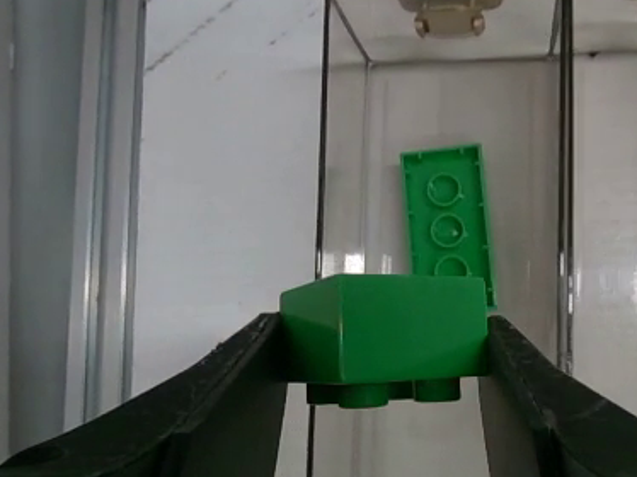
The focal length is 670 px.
Find the distance between the spot at pixel [67, 225] and the camera. [m] Round it. Answer in JSON.
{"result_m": 0.38}
Find the distance between the spot at pixel [540, 92] and the camera. [m] Round it. Answer in JSON.
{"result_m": 0.26}
Find the distance between the spot at pixel [241, 416] and the camera. [m] Round it. Answer in JSON.
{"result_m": 0.11}
